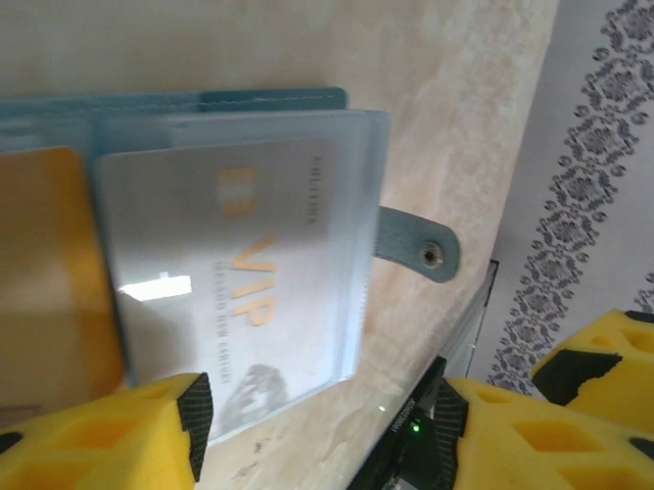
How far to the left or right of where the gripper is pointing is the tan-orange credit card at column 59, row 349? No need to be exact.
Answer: left 5 cm
